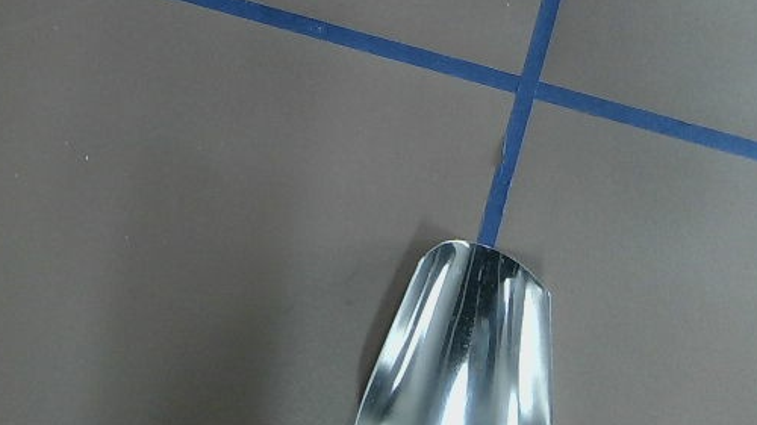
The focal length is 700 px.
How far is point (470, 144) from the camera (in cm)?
38.2
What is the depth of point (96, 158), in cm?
37.8
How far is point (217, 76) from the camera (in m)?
0.382
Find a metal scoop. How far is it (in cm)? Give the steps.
Position in the image: (454, 406)
Opposite edges: (379, 359), (550, 359)
Size in pixels = 550 - 379 = 171 px
Physical size: about 8.9 cm
Distance from the camera = focal length * physical size / size in pixels = 700 * 8.9 / 171 = 36.4 cm
